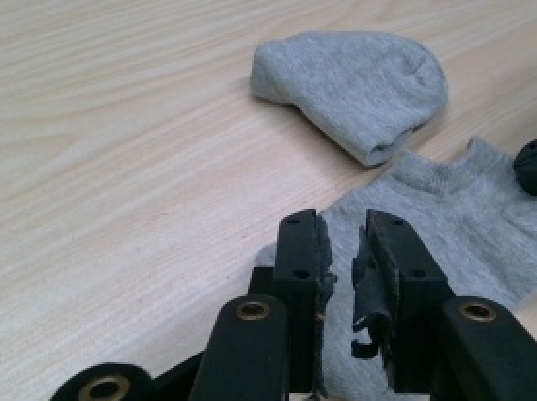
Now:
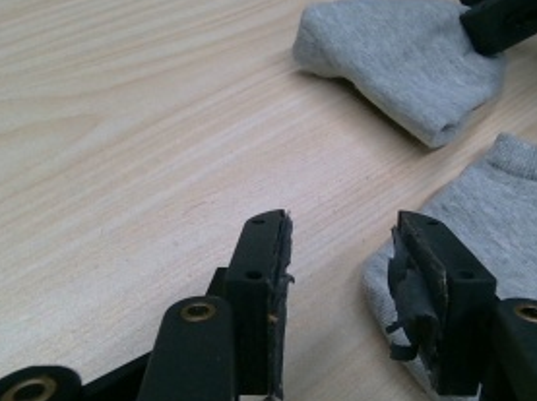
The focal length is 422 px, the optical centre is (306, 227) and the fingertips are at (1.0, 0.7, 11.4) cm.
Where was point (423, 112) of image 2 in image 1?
[357, 134]
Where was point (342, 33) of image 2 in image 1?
[290, 67]
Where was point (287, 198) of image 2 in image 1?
[240, 210]
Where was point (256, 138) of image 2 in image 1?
[216, 157]
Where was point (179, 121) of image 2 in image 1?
[147, 140]
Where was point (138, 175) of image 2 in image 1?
[107, 188]
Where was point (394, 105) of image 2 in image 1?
[333, 129]
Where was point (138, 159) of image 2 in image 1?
[108, 175]
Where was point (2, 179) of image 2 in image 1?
out of view
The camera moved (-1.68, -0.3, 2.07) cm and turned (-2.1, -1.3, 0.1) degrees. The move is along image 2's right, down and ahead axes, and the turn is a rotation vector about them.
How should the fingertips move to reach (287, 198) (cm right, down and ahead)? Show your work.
Same point in image 1: (240, 210)
Lens distortion: small
With the camera's turn undone = (240, 210) rotated by (2.1, 1.3, -0.1) degrees = (250, 195)
Parallax in x = 250 - 287 = -37 px
Pixels from centre = 250 - 306 = -56 px
Depth = (focal length * move right - pixels from centre * move ahead) / parallax = (422 * (-1.68) - (-56) * 2.07) / (-37) = (-708.96 - (-115.92)) / (-37) = -593.04 / (-37) = 16.0 cm
Right of the camera = (x - centre x) * depth / focal length = (287 - 306) * 16.0 / 422 = -0.7 cm
Down from the camera = (y - centre y) * depth / focal length = (198 - 227) * 16.0 / 422 = -1.1 cm
Offset = (right, down, depth) - fingertips = (-0.7, -1.1, 16.0) - (1.0, 0.7, 11.4) = (-1.7, -1.8, 4.6) cm
Is that point where the fingertips would close? no
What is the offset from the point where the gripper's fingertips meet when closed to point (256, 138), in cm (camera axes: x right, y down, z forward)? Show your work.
Same point in image 1: (216, 157)
Lens distortion: small
With the camera's turn undone = (216, 157) rotated by (2.1, 1.3, -0.1) degrees = (225, 142)
Parallax in x = 225 - 256 = -31 px
Pixels from centre = 225 - 306 = -81 px
Depth = (focal length * move right - pixels from centre * move ahead) / parallax = (422 * (-1.68) - (-81) * 2.07) / (-31) = (-708.96 - (-167.67)) / (-31) = -541.29 / (-31) = 17.5 cm
Right of the camera = (x - centre x) * depth / focal length = (256 - 306) * 17.5 / 422 = -2.1 cm
Down from the camera = (y - centre y) * depth / focal length = (138 - 227) * 17.5 / 422 = -3.7 cm
Offset = (right, down, depth) - fingertips = (-2.1, -3.7, 17.5) - (1.0, 0.7, 11.4) = (-3.1, -4.4, 6.1) cm
Is that point where the fingertips would close? no
